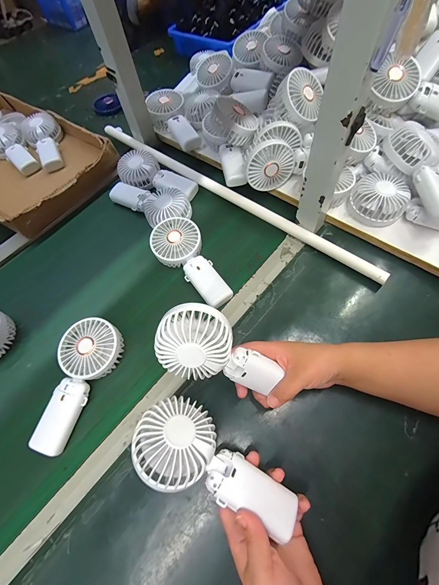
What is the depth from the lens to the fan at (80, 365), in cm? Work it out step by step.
Edge pixels: (108, 322), (29, 447)
Actual span across the line of sight: about 21.6 cm
Span in pixels = sqrt((108 - 29)^2 + (447 - 322)^2) = 148 px
Focal length: about 280 px
Depth = focal length * actual span / span in pixels = 280 * 21.6 / 148 = 40.9 cm
